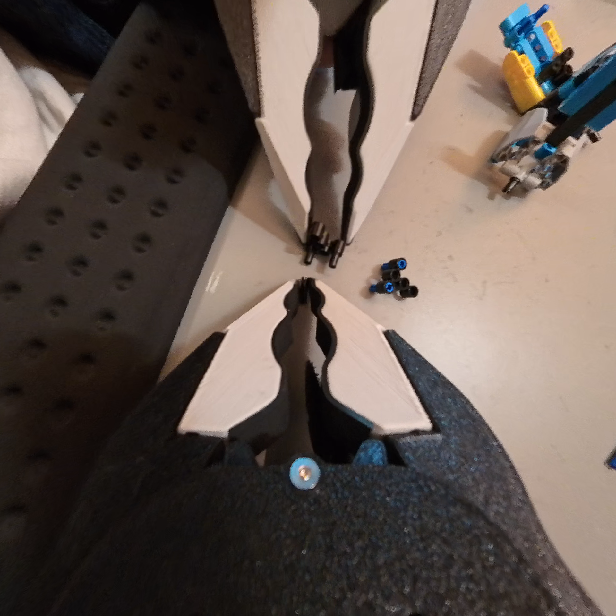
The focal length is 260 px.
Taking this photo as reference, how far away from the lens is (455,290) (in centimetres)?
16.2

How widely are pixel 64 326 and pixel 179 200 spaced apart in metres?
0.085

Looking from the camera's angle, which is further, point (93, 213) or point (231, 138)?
point (231, 138)

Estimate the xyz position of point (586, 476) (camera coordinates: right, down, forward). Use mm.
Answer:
(155, 94, 144)

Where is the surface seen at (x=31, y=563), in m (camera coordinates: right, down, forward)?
(-0.114, 0.106, 0.107)

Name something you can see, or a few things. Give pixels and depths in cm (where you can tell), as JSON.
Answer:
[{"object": "connector", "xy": [323, 248], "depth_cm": 15.4}, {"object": "thin black pin", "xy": [303, 290]}, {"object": "dark studded panel", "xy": [100, 233], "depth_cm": 13.5}]

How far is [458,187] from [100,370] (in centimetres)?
23.7

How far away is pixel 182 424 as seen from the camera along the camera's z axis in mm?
64

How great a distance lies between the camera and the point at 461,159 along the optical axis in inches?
7.14

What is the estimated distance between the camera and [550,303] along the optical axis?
0.536 ft

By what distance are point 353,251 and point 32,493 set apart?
194mm

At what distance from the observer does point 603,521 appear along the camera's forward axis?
0.140m

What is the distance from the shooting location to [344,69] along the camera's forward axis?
0.122 meters

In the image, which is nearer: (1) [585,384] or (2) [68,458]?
(2) [68,458]

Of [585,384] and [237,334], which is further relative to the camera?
[585,384]

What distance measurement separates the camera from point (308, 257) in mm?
157

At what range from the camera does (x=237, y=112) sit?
159 mm

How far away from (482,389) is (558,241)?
0.376ft
